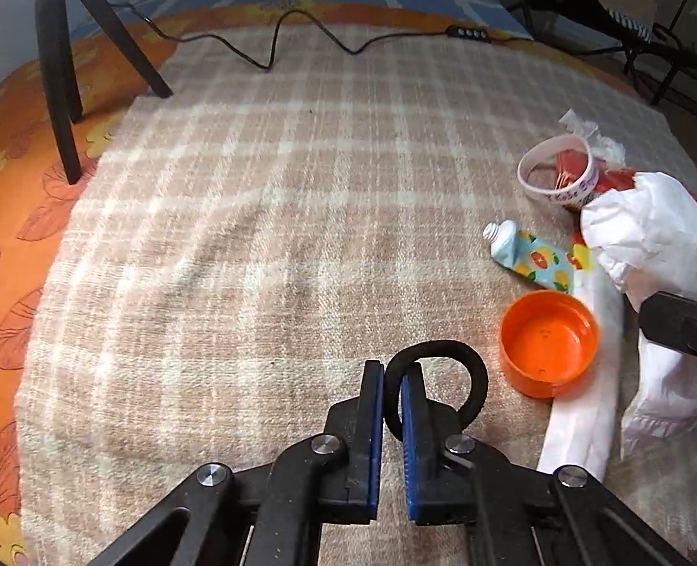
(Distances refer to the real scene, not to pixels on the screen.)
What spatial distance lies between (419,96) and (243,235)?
0.187 meters

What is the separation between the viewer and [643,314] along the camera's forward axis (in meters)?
0.101

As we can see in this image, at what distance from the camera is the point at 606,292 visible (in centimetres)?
16.7

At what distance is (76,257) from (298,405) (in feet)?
0.539

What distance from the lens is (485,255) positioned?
0.633 ft

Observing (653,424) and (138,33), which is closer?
(653,424)

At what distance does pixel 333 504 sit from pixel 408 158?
0.688 ft

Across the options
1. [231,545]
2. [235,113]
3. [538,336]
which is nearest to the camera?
[231,545]

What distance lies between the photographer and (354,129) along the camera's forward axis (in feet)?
0.785

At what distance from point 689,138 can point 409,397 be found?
6.194 feet

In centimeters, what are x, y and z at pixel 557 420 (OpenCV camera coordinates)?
(9.0, 6.1, 13.2)

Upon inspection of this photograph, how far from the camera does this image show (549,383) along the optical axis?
133mm

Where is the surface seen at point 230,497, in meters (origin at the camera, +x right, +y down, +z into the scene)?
(-0.027, 0.046, 0.066)

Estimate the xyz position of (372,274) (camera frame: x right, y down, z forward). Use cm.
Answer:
(1.2, -0.4, 18.2)

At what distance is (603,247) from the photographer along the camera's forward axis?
0.354ft

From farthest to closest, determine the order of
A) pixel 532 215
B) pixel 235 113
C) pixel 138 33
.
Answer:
1. pixel 138 33
2. pixel 235 113
3. pixel 532 215

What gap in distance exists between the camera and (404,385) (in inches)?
4.17

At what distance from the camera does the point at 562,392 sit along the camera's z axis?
0.452 ft

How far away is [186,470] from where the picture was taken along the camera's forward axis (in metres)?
0.131

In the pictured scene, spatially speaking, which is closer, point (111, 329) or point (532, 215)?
point (111, 329)

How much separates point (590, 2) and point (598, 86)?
0.566m

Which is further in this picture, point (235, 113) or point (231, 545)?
point (235, 113)

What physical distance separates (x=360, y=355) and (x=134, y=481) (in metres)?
0.123
